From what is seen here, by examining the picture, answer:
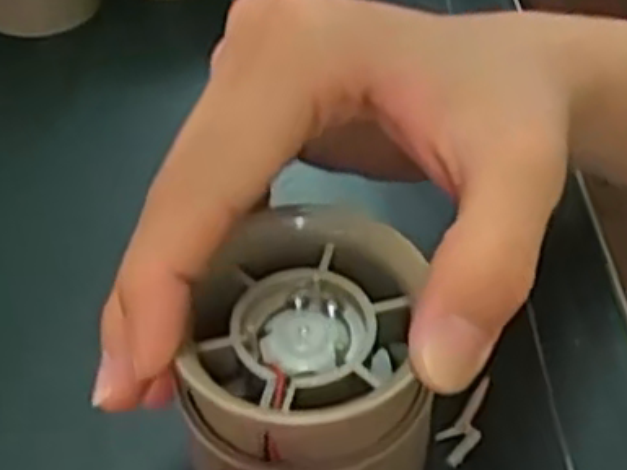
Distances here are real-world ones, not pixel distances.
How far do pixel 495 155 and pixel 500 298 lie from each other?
3.0 cm

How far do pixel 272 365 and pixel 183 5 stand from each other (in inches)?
9.31

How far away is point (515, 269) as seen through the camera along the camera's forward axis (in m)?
0.191

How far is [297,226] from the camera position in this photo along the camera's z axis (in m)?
0.226

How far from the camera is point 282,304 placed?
221 mm

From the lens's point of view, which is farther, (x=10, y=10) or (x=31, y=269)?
(x=31, y=269)

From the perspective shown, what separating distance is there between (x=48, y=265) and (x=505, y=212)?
0.275 m

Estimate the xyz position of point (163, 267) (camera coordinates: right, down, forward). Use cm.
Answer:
(-2.9, 0.6, 19.1)

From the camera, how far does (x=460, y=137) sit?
0.201m

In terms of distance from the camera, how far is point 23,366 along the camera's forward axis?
0.429 meters

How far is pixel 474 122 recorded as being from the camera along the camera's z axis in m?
0.203

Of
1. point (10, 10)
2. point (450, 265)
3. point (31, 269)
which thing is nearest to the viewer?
point (450, 265)

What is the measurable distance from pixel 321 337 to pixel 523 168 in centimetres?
5.6

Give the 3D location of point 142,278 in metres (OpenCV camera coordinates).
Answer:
(-0.034, 0.009, 0.193)

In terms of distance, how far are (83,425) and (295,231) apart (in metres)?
0.248

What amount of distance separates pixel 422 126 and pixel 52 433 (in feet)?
0.952

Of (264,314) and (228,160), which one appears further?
(264,314)

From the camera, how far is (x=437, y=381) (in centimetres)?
19.0

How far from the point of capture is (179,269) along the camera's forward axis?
0.191 meters

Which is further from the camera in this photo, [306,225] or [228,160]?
[306,225]

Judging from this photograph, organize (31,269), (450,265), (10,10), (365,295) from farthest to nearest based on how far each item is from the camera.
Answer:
(31,269)
(10,10)
(365,295)
(450,265)

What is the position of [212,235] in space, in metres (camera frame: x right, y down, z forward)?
(-0.020, 0.000, 0.191)

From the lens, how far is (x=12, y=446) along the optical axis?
42.9 cm
